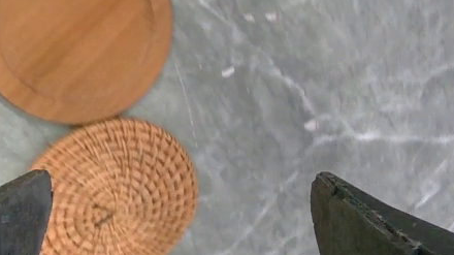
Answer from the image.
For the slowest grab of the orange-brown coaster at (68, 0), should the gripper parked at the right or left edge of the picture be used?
right
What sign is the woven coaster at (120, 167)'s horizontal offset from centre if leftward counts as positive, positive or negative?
positive
